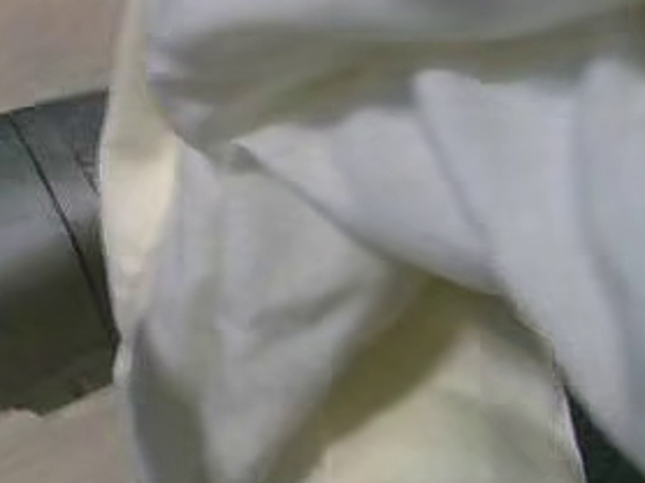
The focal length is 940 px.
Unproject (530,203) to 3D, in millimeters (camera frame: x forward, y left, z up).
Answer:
(71, -15, 3)

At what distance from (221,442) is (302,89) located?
0.160 feet

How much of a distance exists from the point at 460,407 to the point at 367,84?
55mm

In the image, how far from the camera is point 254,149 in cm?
9.9

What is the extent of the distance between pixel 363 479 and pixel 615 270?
0.215ft

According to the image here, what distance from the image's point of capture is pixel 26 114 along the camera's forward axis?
0.254 meters

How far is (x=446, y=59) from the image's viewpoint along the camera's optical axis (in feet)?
0.244

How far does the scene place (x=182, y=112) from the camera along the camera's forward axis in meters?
0.102

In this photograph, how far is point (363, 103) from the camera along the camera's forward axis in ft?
0.281

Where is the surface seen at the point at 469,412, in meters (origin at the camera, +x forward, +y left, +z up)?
(0.124, -0.018, -0.021)

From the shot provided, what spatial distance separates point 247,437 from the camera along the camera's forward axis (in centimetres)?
11.7

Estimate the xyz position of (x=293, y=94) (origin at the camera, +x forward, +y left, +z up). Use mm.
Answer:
(91, 3, 14)

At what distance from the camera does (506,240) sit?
2.81 inches

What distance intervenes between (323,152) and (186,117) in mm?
19

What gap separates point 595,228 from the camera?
0.068 metres

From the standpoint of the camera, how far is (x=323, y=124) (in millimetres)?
91
